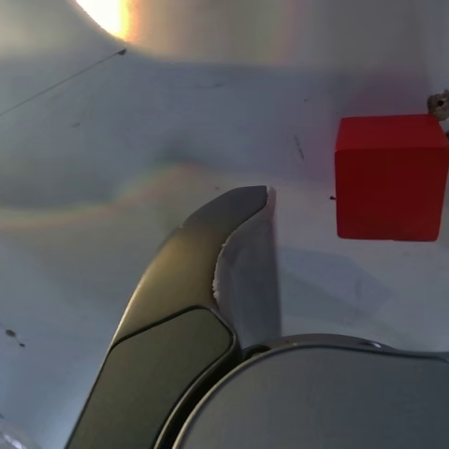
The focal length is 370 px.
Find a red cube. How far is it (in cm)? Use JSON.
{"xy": [391, 159], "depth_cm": 12.9}
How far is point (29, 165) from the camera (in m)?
0.220
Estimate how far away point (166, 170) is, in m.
0.200
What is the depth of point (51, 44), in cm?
17.6
